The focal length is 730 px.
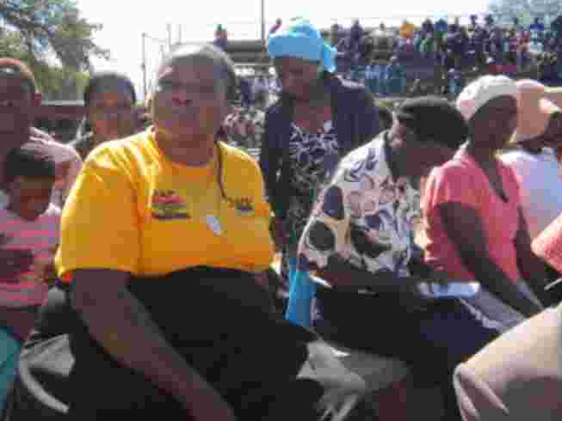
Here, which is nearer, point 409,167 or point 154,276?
point 154,276

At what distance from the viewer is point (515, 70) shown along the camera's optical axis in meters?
23.4

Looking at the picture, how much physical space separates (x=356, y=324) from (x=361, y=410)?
1.04 m

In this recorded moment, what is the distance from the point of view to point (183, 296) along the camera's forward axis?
1.98m

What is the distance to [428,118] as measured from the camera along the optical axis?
2824 millimetres

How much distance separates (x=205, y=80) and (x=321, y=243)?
2.88ft

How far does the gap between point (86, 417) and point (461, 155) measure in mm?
2054

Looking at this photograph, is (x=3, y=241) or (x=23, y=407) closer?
(x=23, y=407)

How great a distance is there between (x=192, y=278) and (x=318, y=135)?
82.7 inches

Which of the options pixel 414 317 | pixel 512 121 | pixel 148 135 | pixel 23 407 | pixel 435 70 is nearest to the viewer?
pixel 23 407

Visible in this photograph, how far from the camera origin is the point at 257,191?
2.46 metres

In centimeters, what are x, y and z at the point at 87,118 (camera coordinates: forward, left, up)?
(442, 119, 57)

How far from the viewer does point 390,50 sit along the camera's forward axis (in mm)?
26148

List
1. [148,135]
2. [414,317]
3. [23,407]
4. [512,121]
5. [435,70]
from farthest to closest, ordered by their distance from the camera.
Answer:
[435,70]
[512,121]
[414,317]
[148,135]
[23,407]

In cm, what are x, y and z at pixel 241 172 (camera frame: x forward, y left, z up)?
(245, 13, 13)

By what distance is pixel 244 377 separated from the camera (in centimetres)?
192

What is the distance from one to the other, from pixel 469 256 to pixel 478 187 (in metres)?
0.34

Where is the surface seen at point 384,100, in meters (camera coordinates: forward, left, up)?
(22.43, -3.20, 3.43)

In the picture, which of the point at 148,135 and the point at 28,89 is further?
the point at 28,89

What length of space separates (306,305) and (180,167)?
1.17 m

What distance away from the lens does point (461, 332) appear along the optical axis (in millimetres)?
2731

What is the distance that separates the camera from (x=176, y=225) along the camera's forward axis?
2.09 metres

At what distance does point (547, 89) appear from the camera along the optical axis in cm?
486
